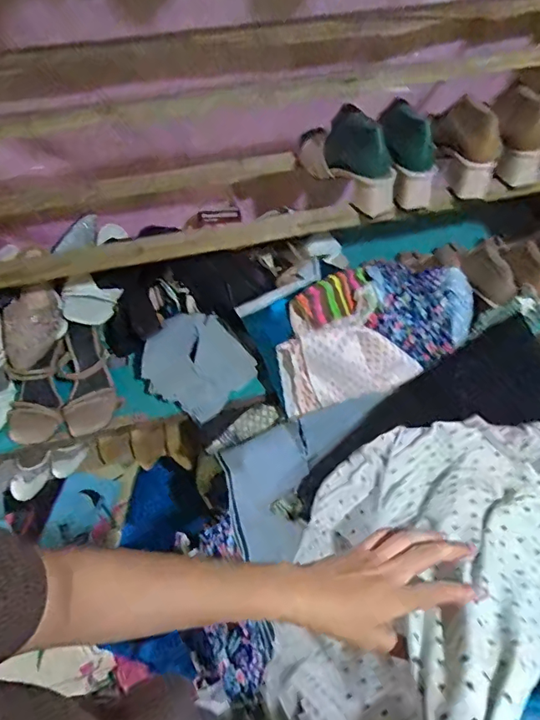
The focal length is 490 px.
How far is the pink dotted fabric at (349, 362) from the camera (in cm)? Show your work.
Edge pixels: (283, 402), (420, 365)
Actual size ≈ 23.0 cm
Size in pixels = √((420 - 283)² + (402 - 365)²) = 142 px
Distance from the camera = focal length × actual size / size in pixels = 490 × 23.0 / 142 = 79.4 cm
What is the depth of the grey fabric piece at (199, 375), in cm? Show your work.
Edge pixels: (150, 336), (220, 411)
Actual size ≈ 18.3 cm
Size in pixels = √((220 - 150)² + (411 - 336)²) = 103 px
Distance from the camera = focal length × actual size / size in pixels = 490 × 18.3 / 103 = 87.1 cm
